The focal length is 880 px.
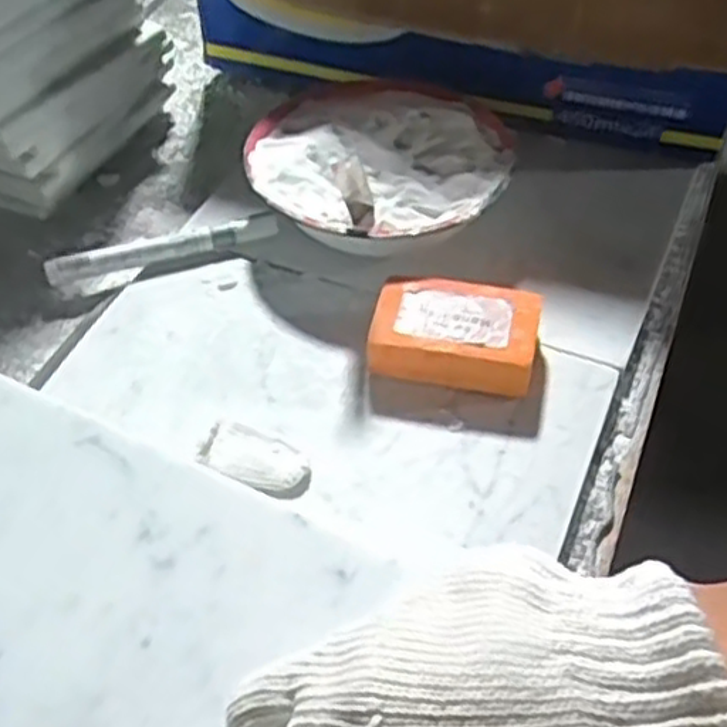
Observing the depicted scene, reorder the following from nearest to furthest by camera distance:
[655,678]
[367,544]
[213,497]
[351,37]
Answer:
1. [655,678]
2. [213,497]
3. [367,544]
4. [351,37]

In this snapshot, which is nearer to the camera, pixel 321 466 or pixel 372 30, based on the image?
pixel 321 466

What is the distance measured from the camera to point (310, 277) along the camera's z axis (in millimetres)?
572

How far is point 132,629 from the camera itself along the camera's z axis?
0.946 ft

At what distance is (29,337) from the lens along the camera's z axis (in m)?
0.558

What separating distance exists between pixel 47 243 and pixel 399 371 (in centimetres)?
27.4

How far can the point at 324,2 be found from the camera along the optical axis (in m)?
0.662

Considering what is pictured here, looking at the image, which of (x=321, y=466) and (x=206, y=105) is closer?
(x=321, y=466)

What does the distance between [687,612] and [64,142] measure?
21.05 inches

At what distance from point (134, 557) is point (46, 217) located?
15.52 inches

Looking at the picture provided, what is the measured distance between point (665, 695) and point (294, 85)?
63.2cm

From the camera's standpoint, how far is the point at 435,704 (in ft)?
0.631

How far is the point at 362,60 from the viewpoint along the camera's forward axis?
0.690m

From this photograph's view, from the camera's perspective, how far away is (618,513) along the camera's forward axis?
18.16 inches

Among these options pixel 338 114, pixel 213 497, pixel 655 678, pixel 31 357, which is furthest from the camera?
pixel 338 114

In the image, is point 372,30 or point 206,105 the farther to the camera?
point 206,105

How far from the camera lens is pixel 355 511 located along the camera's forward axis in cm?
45.1

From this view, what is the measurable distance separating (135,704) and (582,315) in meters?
0.365

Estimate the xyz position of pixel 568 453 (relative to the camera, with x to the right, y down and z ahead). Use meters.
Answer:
(0.111, 0.049, 0.467)

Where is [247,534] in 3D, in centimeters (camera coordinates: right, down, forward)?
(-4.0, 6.0, 30.9)

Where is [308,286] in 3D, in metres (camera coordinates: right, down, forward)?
(-0.034, -0.048, 0.567)

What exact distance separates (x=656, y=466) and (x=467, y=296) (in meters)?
1.231

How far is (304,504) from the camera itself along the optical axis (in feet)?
1.493
